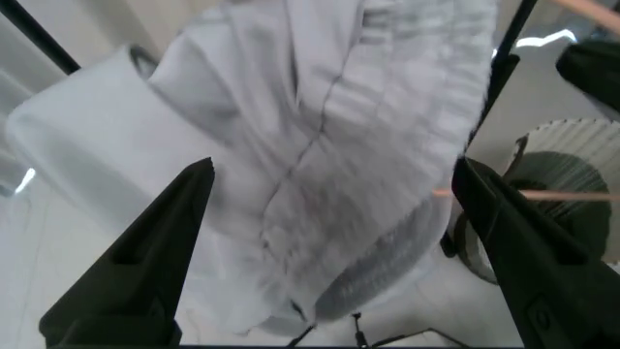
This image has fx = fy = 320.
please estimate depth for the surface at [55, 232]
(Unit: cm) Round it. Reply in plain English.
In this image, the depth of the surface at [55, 232] is roughly 138 centimeters.
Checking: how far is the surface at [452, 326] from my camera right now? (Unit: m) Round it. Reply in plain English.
The depth of the surface at [452, 326] is 1.05 meters.
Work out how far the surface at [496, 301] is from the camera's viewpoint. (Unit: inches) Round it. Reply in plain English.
The camera is separated from the surface at [496, 301] by 42 inches.
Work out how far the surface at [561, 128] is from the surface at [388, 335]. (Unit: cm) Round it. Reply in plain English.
The straight-line distance between the surface at [561, 128] and the surface at [388, 335] is 84 centimeters.
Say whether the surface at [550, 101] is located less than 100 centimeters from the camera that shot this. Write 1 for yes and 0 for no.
0
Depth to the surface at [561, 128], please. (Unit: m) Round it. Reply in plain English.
The surface at [561, 128] lies at roughly 0.91 meters from the camera.
